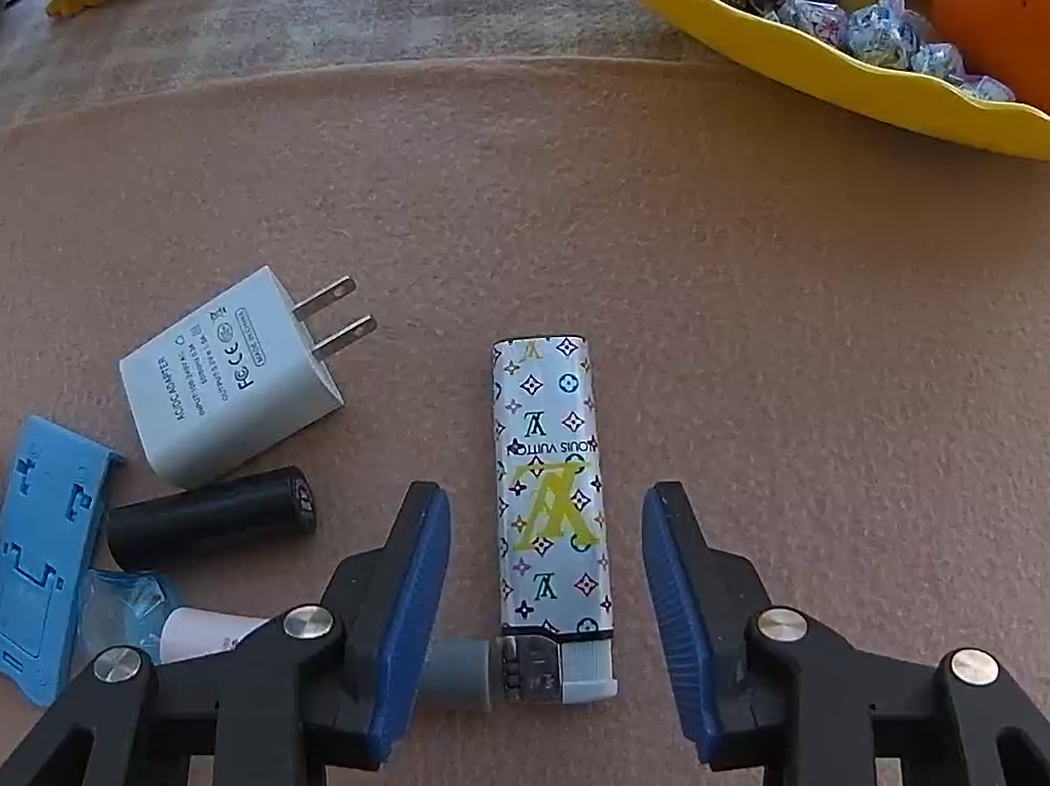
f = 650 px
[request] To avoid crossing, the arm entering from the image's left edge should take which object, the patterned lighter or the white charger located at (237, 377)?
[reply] the white charger
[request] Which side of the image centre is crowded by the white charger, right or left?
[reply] left
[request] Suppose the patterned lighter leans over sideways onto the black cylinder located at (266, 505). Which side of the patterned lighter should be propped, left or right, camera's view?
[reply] left
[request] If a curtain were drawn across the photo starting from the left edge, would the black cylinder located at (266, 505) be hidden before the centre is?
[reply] yes
